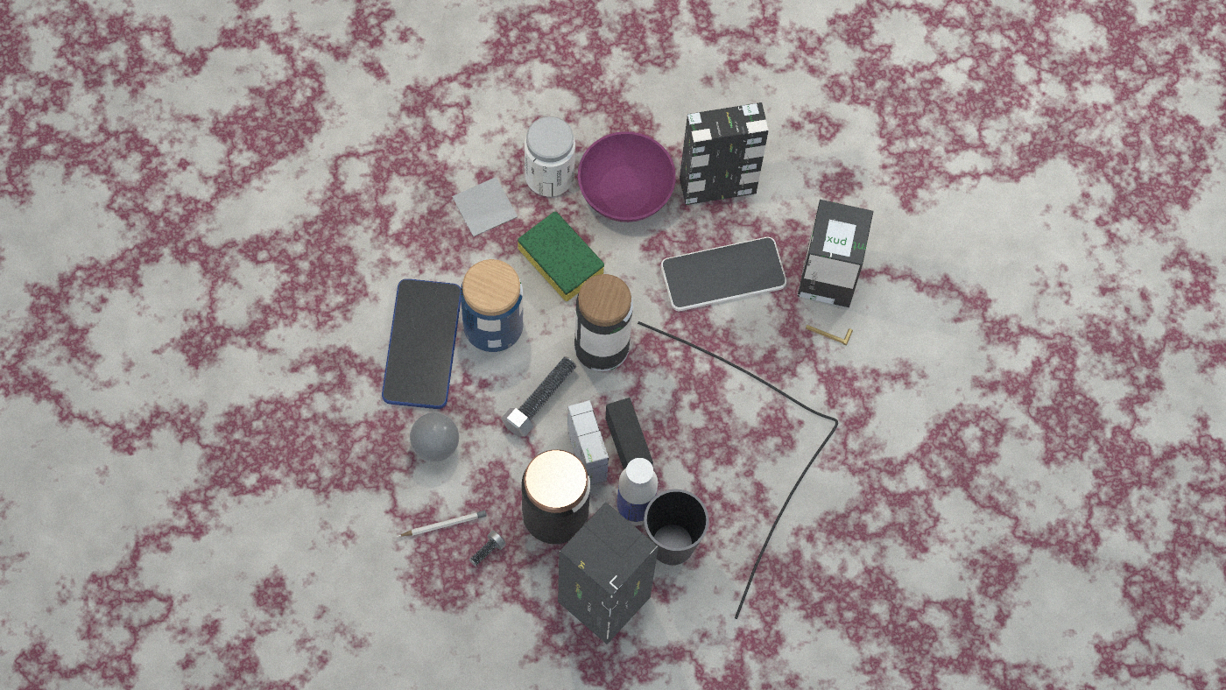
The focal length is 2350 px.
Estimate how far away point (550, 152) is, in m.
2.758
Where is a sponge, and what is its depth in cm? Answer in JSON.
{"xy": [560, 255], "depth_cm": 279.3}
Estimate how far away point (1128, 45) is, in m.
2.956
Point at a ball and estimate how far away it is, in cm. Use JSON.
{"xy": [434, 437], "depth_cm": 267.4}
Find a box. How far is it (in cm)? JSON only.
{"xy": [588, 440], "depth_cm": 264.9}
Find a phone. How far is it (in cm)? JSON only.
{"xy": [421, 344], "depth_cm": 276.7}
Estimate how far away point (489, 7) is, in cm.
295.0
